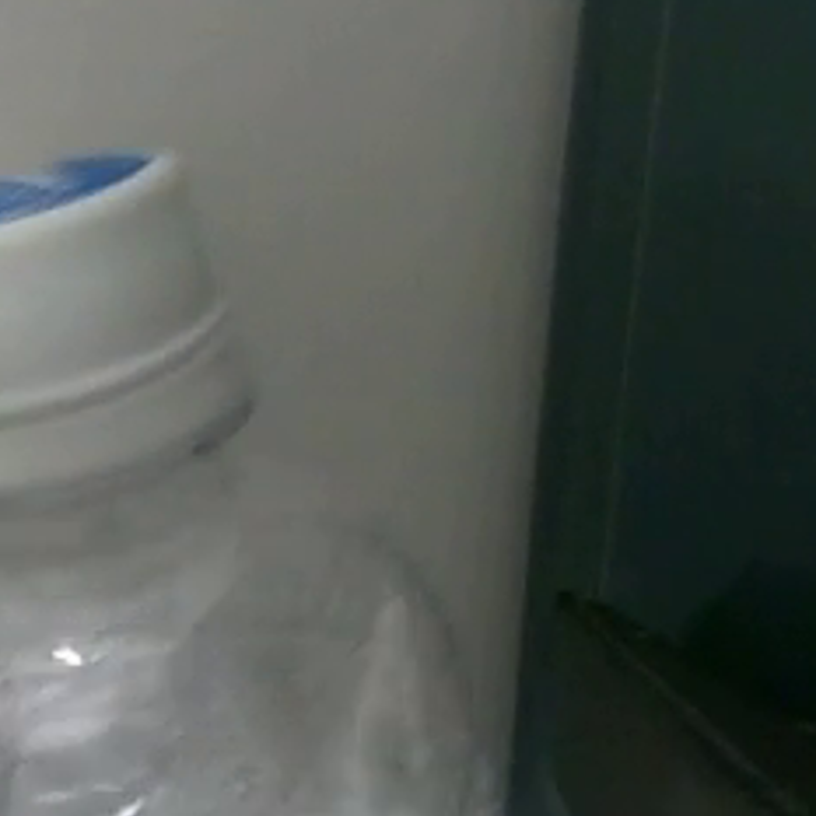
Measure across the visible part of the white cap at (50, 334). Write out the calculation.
Actual size ~ 3.1 cm
Opposite edges: (8, 181), (90, 479)
Apparent size = sqrt((90 - 8)**2 + (479 - 181)**2) = 309 px
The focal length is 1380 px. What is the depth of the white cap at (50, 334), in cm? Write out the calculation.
Depth = focal length * actual size / apparent size = 1380 * 3.1 / 309 = 13.8 cm
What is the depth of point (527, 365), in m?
0.174
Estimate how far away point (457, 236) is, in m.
0.166
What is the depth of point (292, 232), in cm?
15.6
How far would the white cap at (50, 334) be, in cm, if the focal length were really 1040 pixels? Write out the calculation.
Depth = focal length * actual size / apparent size = 1040 * 3.1 / 309 = 10.4 cm
